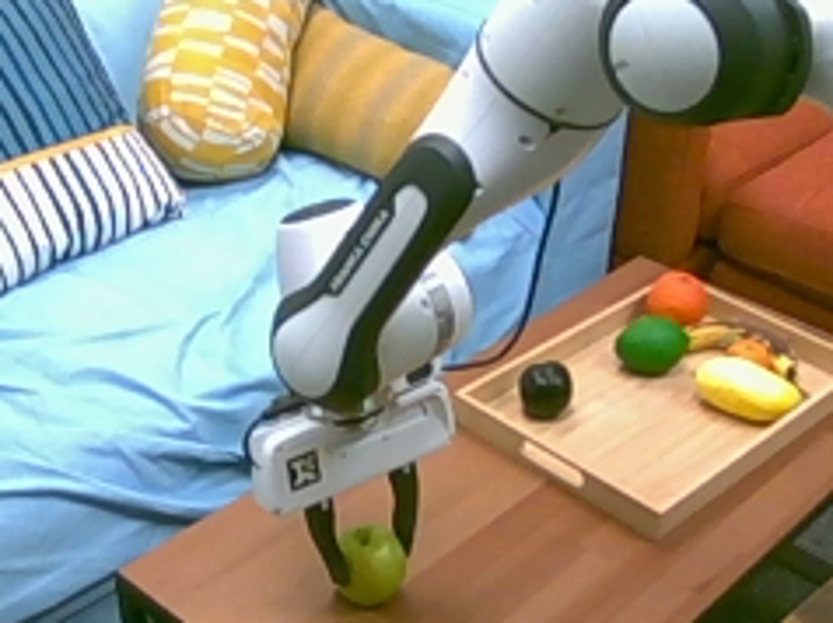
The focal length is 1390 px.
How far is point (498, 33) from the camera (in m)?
0.930
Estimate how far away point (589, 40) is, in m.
0.885
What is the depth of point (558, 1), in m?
0.884
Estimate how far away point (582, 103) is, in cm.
91.6
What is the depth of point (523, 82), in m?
0.918
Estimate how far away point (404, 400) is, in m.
1.239
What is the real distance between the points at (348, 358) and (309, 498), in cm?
22.2
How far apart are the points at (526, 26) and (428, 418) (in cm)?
45.3
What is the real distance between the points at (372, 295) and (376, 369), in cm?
6.7
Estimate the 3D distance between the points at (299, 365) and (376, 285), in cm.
9.8
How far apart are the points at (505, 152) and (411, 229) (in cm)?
8.5
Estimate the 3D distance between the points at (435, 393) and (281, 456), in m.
0.161
